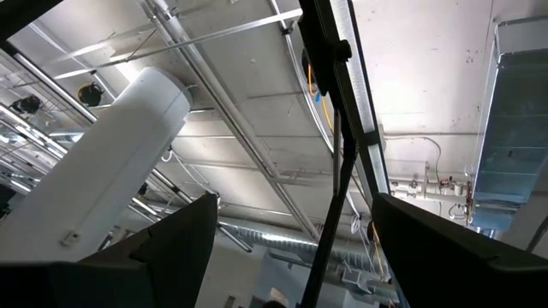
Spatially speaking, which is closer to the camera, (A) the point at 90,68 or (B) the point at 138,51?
(B) the point at 138,51

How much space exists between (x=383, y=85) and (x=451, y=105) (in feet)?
1.239

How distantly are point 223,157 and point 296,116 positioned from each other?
1295 millimetres

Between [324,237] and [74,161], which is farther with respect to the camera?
[74,161]

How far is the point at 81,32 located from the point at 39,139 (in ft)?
6.740

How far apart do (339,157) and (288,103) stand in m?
1.228

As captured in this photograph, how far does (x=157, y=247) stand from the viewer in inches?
2.51

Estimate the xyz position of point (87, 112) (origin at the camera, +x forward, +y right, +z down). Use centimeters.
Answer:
(312.1, -209.7, -49.0)

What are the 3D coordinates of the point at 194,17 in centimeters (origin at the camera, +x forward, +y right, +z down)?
(175.8, -49.4, -88.3)

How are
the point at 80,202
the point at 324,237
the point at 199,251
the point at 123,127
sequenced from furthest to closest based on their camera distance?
the point at 123,127, the point at 80,202, the point at 324,237, the point at 199,251

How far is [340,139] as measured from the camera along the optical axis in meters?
0.840

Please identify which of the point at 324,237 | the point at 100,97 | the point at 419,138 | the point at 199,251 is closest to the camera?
the point at 199,251

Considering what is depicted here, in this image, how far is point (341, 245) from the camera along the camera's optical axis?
3543mm

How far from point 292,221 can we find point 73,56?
301.9 cm

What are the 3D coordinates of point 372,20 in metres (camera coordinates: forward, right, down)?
(1.320, 0.485, -0.651)

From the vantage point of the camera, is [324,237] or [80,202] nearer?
[324,237]

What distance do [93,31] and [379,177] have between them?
2469 mm

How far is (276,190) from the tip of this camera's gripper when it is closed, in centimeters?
297.6

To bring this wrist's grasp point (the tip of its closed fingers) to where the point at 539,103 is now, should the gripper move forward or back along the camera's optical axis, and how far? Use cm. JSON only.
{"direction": "forward", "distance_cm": 96.0}

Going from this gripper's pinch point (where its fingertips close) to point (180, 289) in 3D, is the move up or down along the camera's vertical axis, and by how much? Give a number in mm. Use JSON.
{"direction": "down", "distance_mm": 18}

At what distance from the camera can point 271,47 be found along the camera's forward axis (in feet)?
5.571

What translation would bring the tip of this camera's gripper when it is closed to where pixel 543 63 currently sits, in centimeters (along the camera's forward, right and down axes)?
(86.1, 95.0, -34.3)

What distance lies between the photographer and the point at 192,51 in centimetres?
197.6

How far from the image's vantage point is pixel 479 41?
3.985 feet

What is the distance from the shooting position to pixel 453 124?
159.1 centimetres

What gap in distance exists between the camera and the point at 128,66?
244.5 centimetres

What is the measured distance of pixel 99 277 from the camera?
45 millimetres
